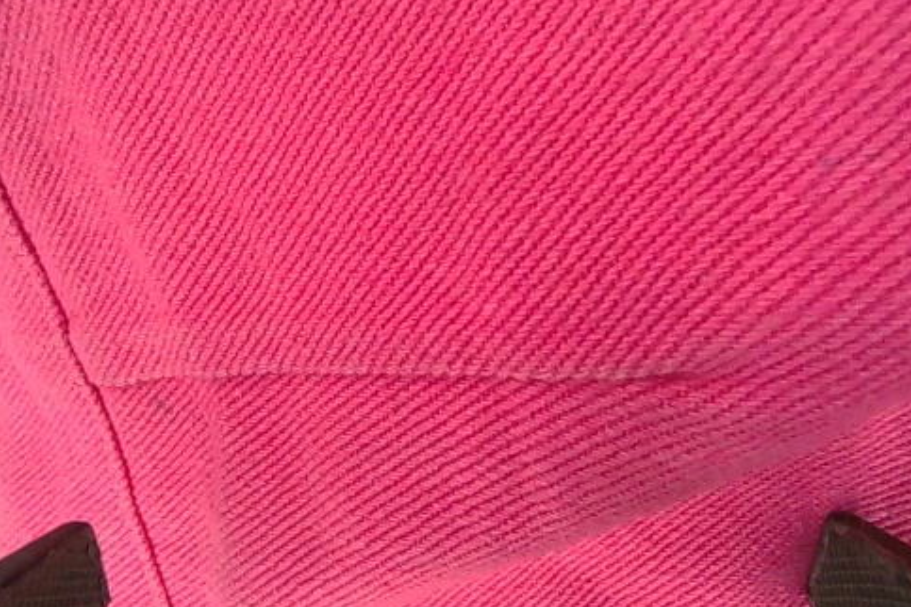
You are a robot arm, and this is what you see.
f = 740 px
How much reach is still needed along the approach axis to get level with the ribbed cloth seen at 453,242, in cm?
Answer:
1.1 cm
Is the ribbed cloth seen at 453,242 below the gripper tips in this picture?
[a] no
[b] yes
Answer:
[a]
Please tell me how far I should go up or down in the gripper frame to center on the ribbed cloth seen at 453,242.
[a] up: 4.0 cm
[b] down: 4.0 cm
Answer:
[a]
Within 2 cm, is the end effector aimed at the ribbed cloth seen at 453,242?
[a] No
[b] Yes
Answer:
[a]
